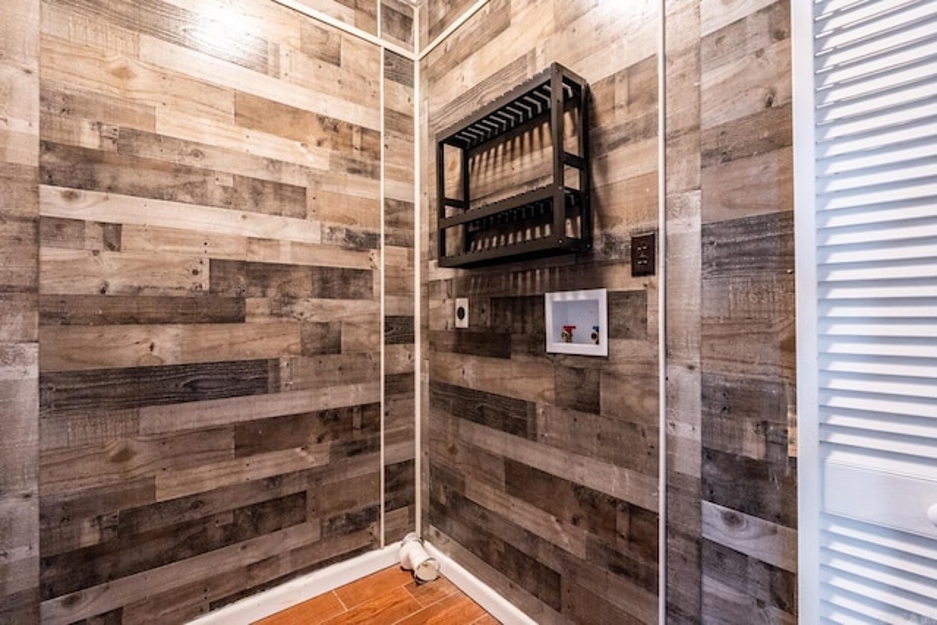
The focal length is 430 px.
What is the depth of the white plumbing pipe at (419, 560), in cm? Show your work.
Endpoints: (404, 536), (436, 579)
Actual span ≈ 23.6 cm
Span in pixels = √((436 - 404)² + (579 - 536)²) = 54 px
Distance from the camera = focal length · actual span / span in pixels = 430 · 23.6 / 54 = 187.9 cm
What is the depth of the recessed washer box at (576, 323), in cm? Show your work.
Endpoints: (576, 290), (576, 355)
Actual span ≈ 20.9 cm
Span in pixels = 355 - 290 = 65 px
Distance from the camera = focal length · actual span / span in pixels = 430 · 20.9 / 65 = 138.3 cm
